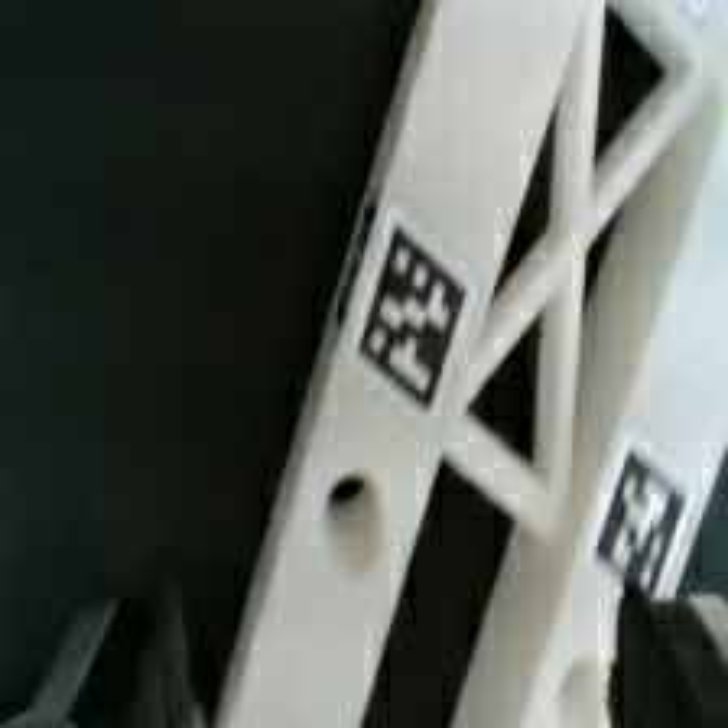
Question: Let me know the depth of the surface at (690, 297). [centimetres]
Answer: 13.7 cm

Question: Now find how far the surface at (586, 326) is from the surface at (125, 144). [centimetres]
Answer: 13.3 cm

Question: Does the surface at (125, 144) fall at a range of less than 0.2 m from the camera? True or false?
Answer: true

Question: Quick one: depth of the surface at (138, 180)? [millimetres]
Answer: 139 mm

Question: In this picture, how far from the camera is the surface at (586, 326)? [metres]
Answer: 0.153 m

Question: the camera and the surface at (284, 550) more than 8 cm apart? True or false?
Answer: true

